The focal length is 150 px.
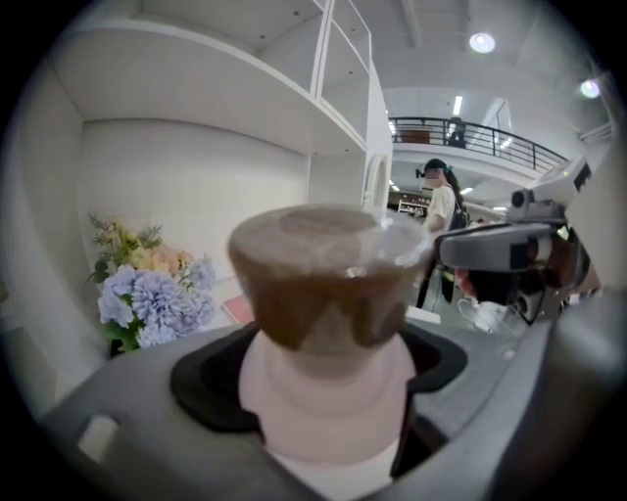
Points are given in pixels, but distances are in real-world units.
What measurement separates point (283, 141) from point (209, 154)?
22.9cm

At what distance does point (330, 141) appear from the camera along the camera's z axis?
15.38 inches

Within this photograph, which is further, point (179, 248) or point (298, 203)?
point (298, 203)

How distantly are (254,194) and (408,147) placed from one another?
419.1 centimetres

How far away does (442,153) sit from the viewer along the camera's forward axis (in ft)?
8.398

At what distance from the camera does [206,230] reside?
348mm

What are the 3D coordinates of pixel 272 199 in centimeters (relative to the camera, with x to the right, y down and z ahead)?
(-16.2, -18.3, 51.3)

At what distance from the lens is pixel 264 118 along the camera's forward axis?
0.268 meters

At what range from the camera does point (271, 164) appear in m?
0.465

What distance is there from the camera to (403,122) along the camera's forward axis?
277.7 centimetres

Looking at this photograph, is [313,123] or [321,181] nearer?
[313,123]

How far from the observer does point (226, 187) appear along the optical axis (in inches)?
14.40

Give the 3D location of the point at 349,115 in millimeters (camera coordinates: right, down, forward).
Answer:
(117, -490, 427)

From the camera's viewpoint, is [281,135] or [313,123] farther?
[281,135]

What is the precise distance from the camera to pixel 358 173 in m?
0.500

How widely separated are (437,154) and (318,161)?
4.100 m

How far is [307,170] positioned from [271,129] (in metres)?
0.276
